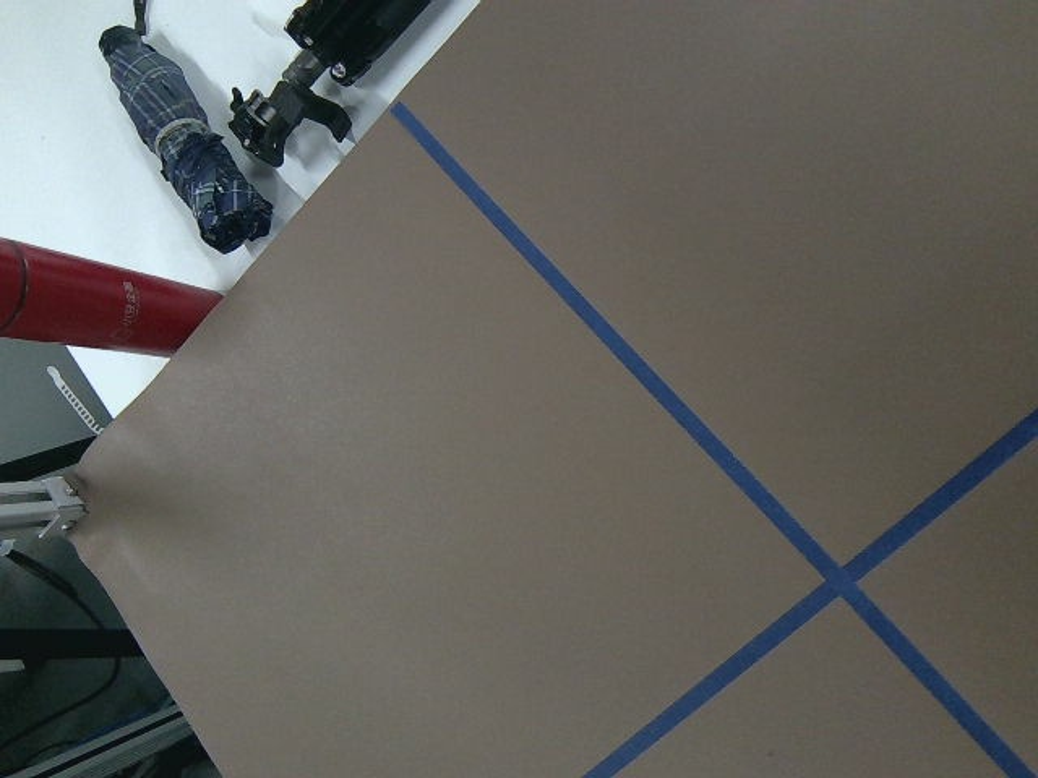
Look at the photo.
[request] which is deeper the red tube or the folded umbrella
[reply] The folded umbrella is farther.
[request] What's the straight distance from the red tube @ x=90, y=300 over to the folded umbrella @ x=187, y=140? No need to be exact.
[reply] Roughly 179 millimeters in a straight line.
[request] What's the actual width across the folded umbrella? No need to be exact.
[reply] 51 millimeters wide.
